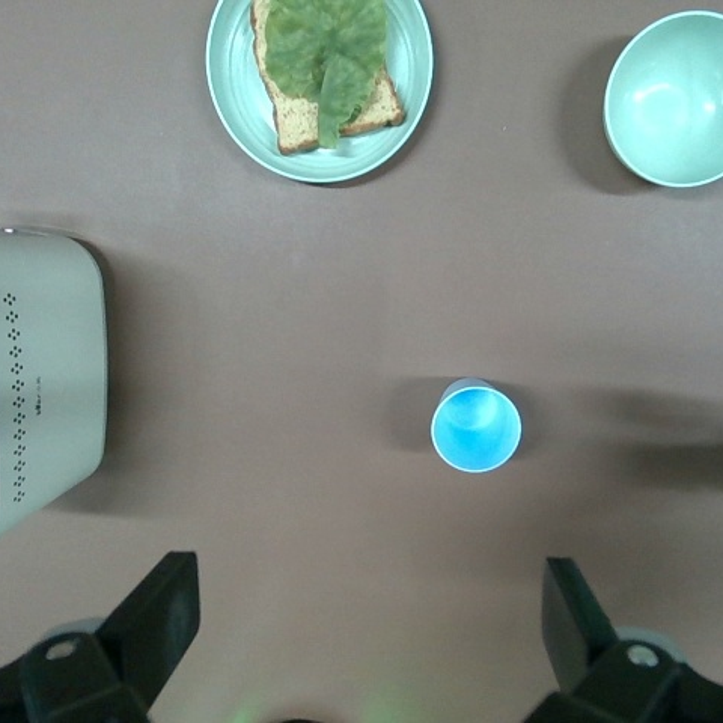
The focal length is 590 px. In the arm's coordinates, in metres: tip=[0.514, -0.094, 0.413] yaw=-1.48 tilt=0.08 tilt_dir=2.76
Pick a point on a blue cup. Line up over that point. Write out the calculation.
Blue cup: at (475, 425)
Spot straight below the gripper: (414, 363)
Offset right in the picture ≈ 0.060 m
Offset up in the picture ≈ -0.063 m
Picture right, in the arm's axes = (cos(yaw), sin(yaw)) = (cos(-1.48), sin(-1.48)) = (0.091, -0.996)
Picture up, in the arm's axes = (-sin(yaw), cos(yaw)) = (0.996, 0.091)
Move = offset right * picture right + offset up * picture up = 0.060 * (0.091, -0.996) + (-0.063) * (0.996, 0.091) = (-0.057, -0.065) m
Goal = tip + move = (0.514, -0.094) + (-0.057, -0.065) = (0.457, -0.159) m
Length of the move = sqrt((-0.057)^2 + (-0.065)^2) = 0.086 m
Lined up before moving (within 0.02 m)? 0.086 >= 0.02, so no
